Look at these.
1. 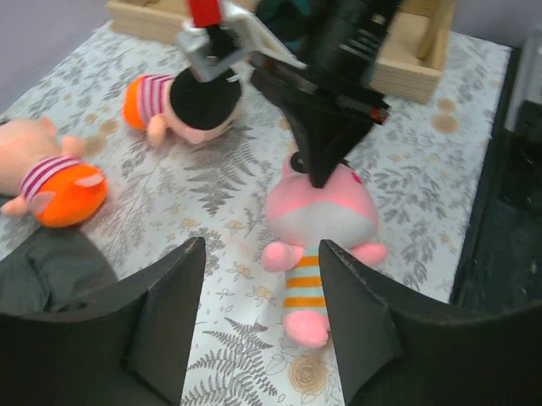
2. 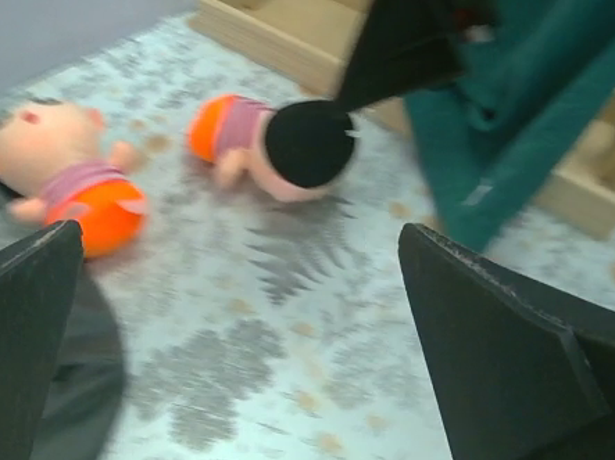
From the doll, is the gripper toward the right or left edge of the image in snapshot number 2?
Right
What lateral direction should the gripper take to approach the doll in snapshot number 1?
Left
